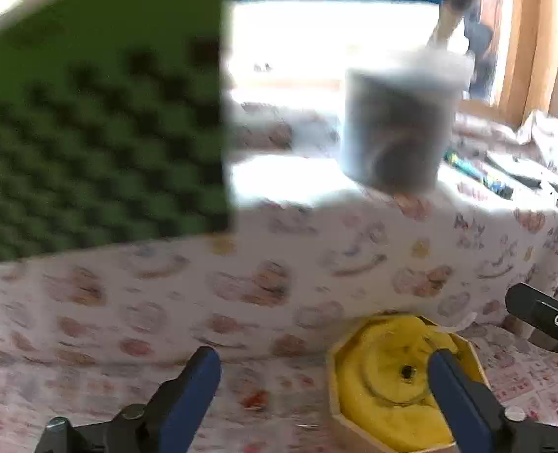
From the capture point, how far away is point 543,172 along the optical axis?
0.758 ft

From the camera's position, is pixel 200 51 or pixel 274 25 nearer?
pixel 200 51

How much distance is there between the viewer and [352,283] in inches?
8.06

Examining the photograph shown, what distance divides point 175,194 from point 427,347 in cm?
21.0

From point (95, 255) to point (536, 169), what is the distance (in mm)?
407

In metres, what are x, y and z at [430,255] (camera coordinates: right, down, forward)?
(0.108, 0.018, 0.195)

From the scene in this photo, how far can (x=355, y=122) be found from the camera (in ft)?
0.607

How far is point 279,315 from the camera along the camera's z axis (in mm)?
212

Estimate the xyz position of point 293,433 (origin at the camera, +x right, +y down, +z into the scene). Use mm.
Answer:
(6, 147, 179)

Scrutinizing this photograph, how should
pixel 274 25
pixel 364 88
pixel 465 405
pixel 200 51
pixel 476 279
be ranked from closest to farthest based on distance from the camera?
pixel 465 405
pixel 200 51
pixel 364 88
pixel 476 279
pixel 274 25

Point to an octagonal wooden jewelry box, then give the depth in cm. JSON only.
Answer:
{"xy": [348, 424], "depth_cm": 14.8}

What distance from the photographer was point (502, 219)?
0.598 ft

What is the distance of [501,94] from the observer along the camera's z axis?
0.295 metres

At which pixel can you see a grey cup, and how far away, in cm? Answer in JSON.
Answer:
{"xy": [397, 123], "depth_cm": 16.8}

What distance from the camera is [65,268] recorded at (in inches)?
6.59

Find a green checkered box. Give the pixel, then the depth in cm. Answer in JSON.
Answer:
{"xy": [93, 133], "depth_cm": 11.0}

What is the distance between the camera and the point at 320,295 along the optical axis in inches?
8.12

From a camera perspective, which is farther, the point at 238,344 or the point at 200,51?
the point at 238,344

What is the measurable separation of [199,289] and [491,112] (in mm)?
390

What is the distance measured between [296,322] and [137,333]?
127 mm
